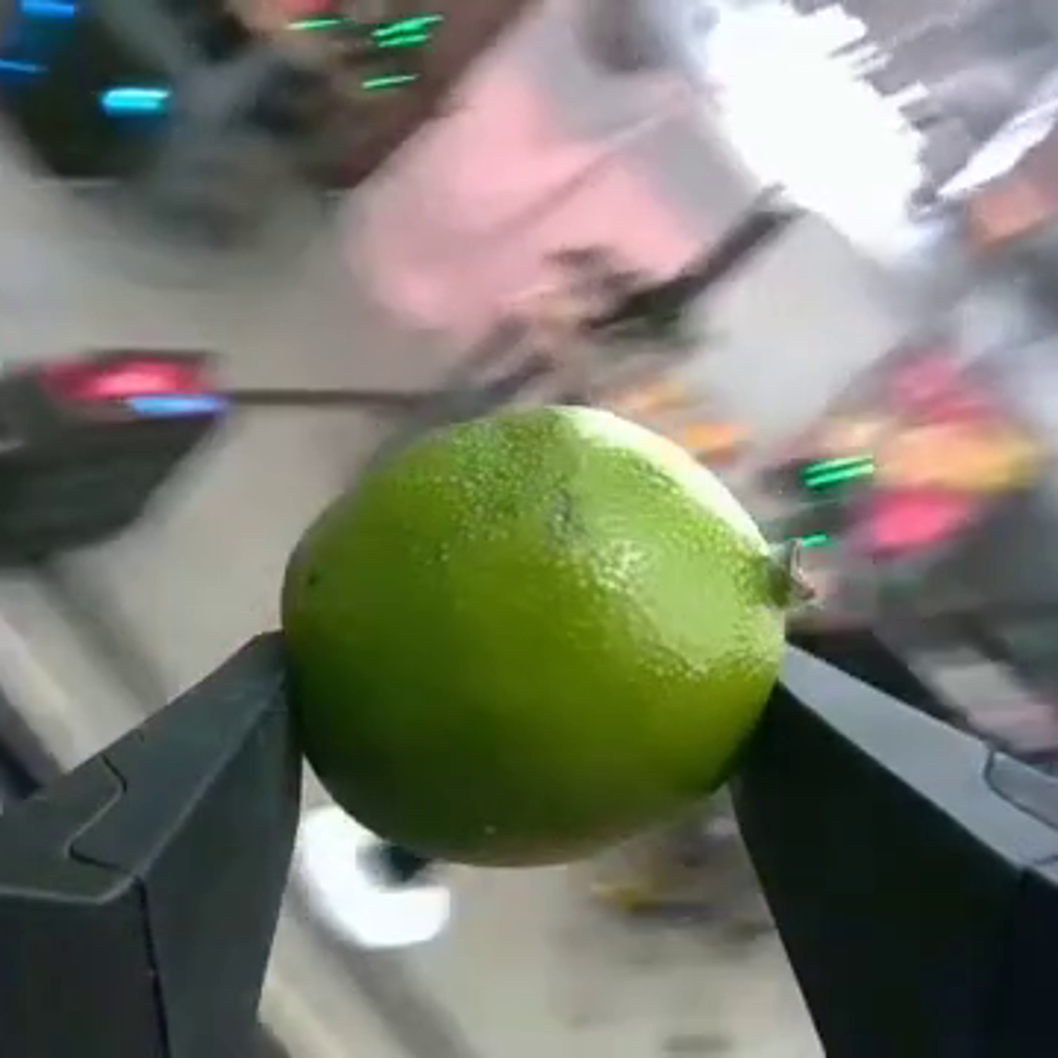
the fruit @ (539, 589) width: 4.9 cm
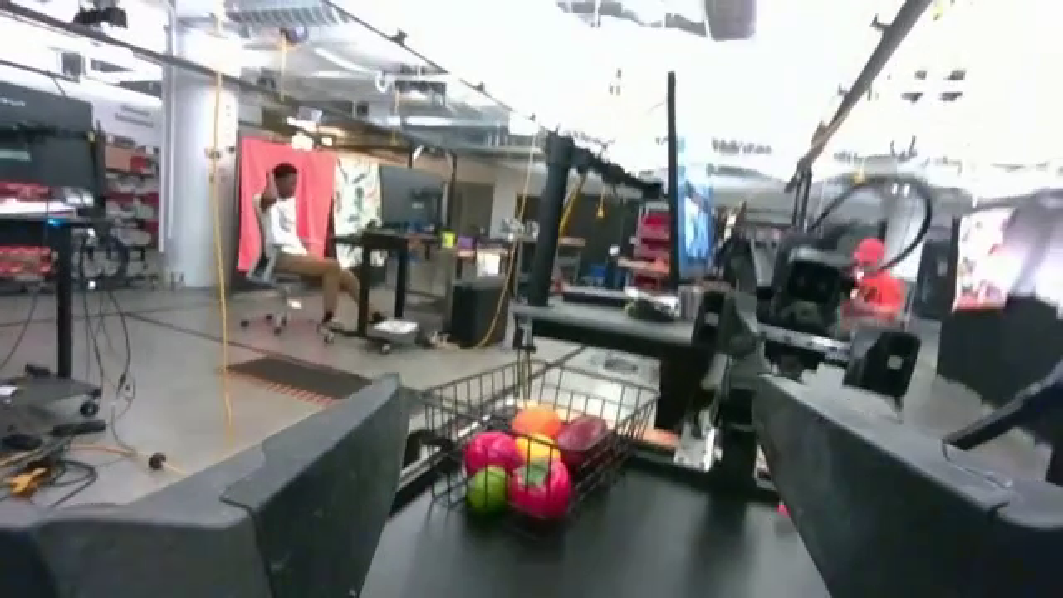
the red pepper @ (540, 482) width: 7.0 cm
